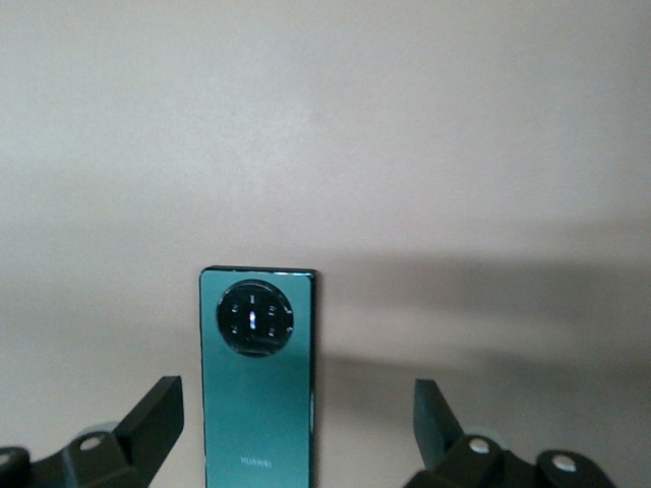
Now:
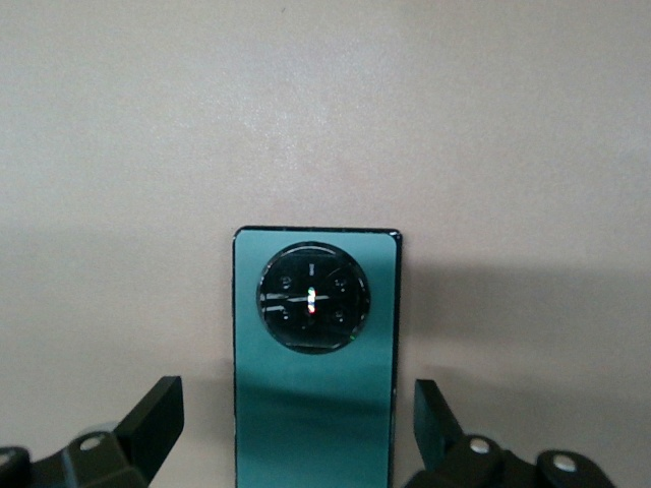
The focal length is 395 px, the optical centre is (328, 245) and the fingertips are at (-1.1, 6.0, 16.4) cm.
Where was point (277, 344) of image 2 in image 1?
[230, 350]
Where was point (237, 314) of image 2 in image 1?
[203, 330]
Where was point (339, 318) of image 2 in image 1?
[271, 333]
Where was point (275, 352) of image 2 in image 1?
[229, 355]
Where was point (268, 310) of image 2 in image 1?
[223, 327]
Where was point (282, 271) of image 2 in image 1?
[232, 300]
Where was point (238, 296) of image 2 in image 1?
[203, 317]
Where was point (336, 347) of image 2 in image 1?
[270, 352]
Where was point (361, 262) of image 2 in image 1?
[286, 294]
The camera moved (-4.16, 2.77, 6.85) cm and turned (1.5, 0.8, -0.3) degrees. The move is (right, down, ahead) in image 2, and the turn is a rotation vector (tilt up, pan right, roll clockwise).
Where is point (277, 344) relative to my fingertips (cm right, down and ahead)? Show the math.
Match in image 1: (230, 350)
Lens distortion: small
With the camera's turn undone = (230, 350) rotated by (-1.5, -0.8, 0.3) degrees = (223, 361)
Shift in x = 223 - 277 = -54 px
Pixels from centre = 223 - 328 = -105 px
Depth = (focal length * move right - pixels from centre * move ahead) / shift = (395 * (-4.16) - (-105) * 6.85) / (-54) = (-1643.2 - (-719.25)) / (-54) = -923.95 / (-54) = 17.1 cm
Right of the camera = (x - centre x) * depth / focal length = (277 - 328) * 17.1 / 395 = -2.2 cm
Down from the camera = (y - centre y) * depth / focal length = (344 - 245) * 17.1 / 395 = 4.3 cm
From the fingertips = (right, down, depth) - fingertips = (-2.2, 4.3, 17.1) - (-1.1, 6.0, 16.4) = (-1.1, -1.7, 0.7) cm
Between the fingers? maybe
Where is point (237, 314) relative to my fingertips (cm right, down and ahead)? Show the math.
Match in image 1: (203, 330)
Lens distortion: small
With the camera's turn undone = (203, 330) rotated by (-1.5, -0.8, 0.3) degrees = (196, 341)
Shift in x = 196 - 237 = -41 px
Pixels from centre = 196 - 328 = -132 px
Depth = (focal length * move right - pixels from centre * move ahead) / shift = (395 * (-4.16) - (-132) * 6.85) / (-41) = (-1643.2 - (-904.2)) / (-41) = -739 / (-41) = 18.0 cm
Right of the camera = (x - centre x) * depth / focal length = (237 - 328) * 18.0 / 395 = -4.1 cm
Down from the camera = (y - centre y) * depth / focal length = (314 - 245) * 18.0 / 395 = 3.1 cm
From the fingertips = (right, down, depth) - fingertips = (-4.1, 3.1, 18.0) - (-1.1, 6.0, 16.4) = (-3.0, -2.9, 1.6) cm
Between the fingers? no
